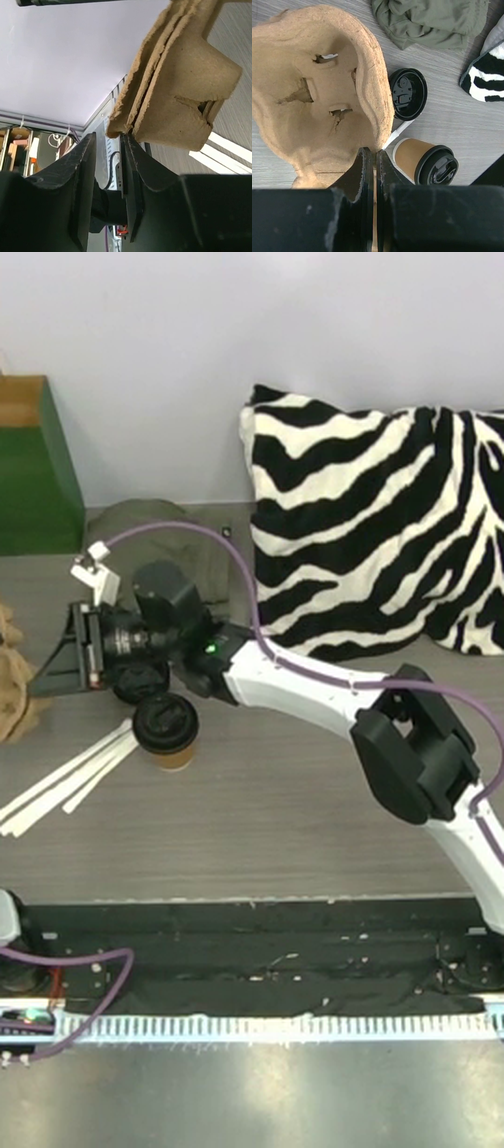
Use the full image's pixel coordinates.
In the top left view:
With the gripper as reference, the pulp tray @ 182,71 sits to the right.
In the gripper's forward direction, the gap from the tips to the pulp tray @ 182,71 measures three centimetres.
